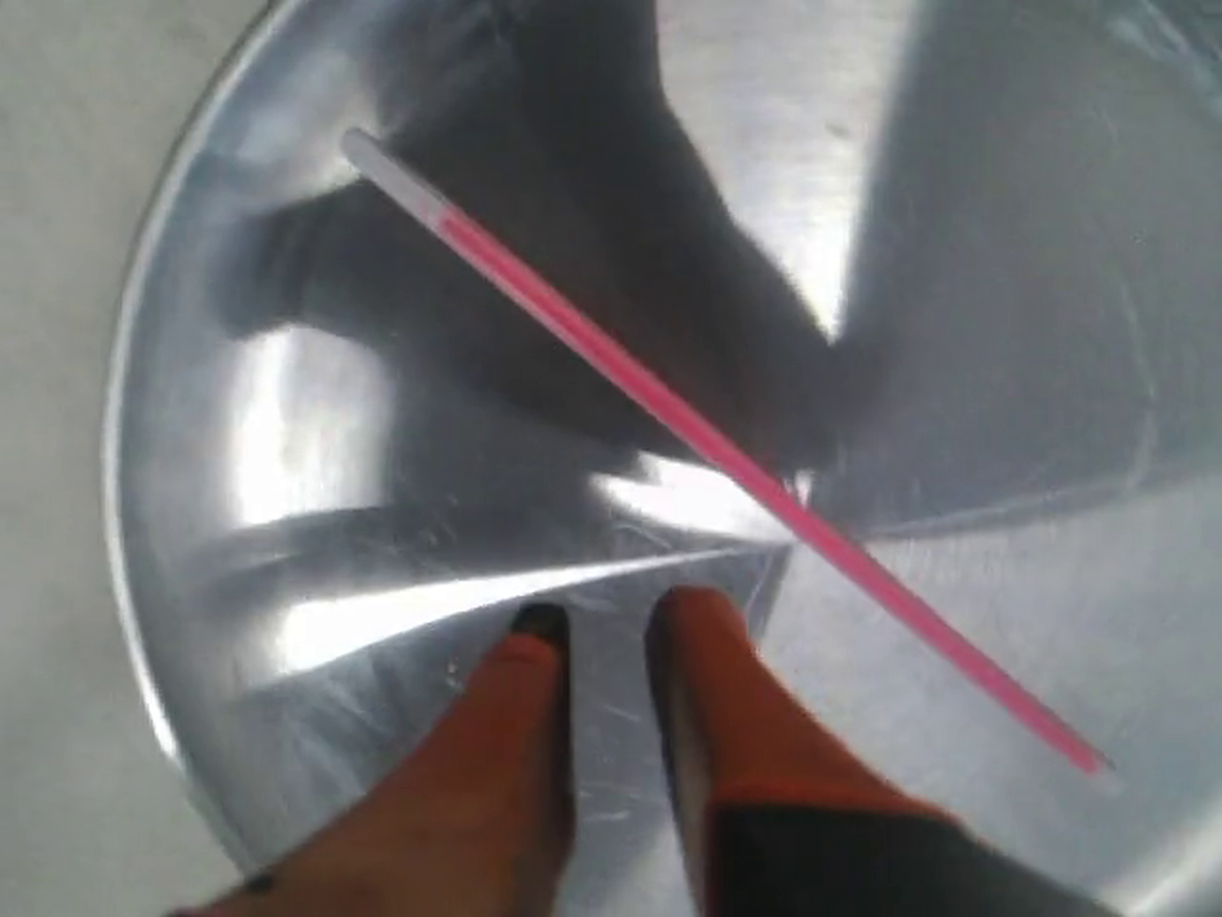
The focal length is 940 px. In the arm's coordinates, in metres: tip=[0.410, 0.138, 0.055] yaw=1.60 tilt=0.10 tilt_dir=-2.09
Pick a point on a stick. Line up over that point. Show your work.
Stick: at (707, 432)
Going straight down, the gripper lands at: (642, 490)
Offset right in the image ~ 0.012 m
Offset up in the image ~ 0.013 m
Image right, in the arm's axes = (cos(yaw), sin(yaw)) = (cos(1.60), sin(1.60)) = (-0.029, 1.000)
Image up, in the arm's axes = (-sin(yaw), cos(yaw)) = (-1.000, -0.029)
Move = offset right * image right + offset up * image up = 0.012 * (-0.029, 1.000) + 0.013 * (-1.000, -0.029) = (-0.013, 0.012) m
Goal = tip + move = (0.410, 0.138) + (-0.013, 0.012) = (0.397, 0.150) m
Distance to move = sqrt((-0.013)**2 + 0.012**2) = 0.018 m
Lined up to begin with (within 0.02 m)? 0.018 < 0.02, so yes
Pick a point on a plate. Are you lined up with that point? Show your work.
Plate: at (212, 461)
Going straight down, the gripper lands at: (642, 490)
Offset right in the image ~ -0.084 m
Offset up in the image ~ 0.003 m
Image right, in the arm's axes = (cos(yaw), sin(yaw)) = (cos(1.60), sin(1.60)) = (-0.029, 1.000)
Image up, in the arm's axes = (-sin(yaw), cos(yaw)) = (-1.000, -0.029)
Move = offset right * image right + offset up * image up = -0.084 * (-0.029, 1.000) + 0.003 * (-1.000, -0.029) = (-0.001, -0.084) m
Goal = tip + move = (0.410, 0.138) + (-0.001, -0.084) = (0.409, 0.054) m
Distance to move = sqrt((-0.001)**2 + (-0.084)**2) = 0.084 m
Lined up (within 0.02 m)? 0.084 >= 0.02, so no
